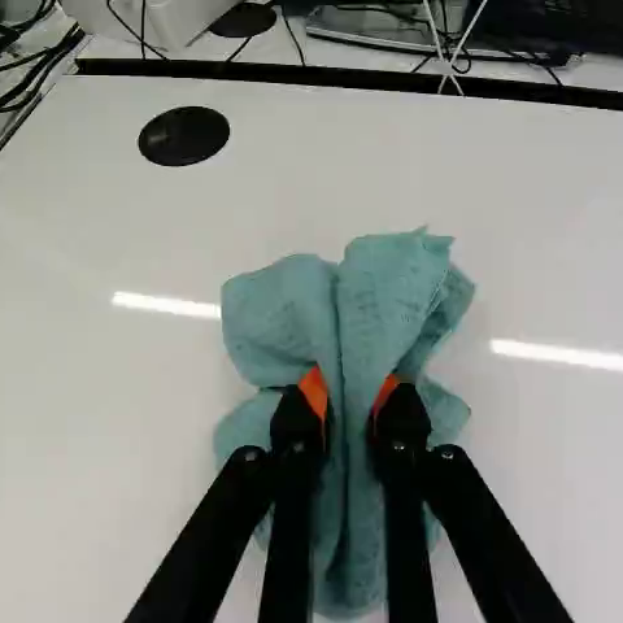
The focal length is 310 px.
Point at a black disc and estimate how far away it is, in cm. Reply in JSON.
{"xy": [183, 136], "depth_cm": 30.0}
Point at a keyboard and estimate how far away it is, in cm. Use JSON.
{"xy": [604, 26], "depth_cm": 33.7}
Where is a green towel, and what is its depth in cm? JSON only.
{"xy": [367, 317], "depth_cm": 15.5}
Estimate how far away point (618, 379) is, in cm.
20.8
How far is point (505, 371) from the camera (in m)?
0.210
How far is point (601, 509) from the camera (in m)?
0.176
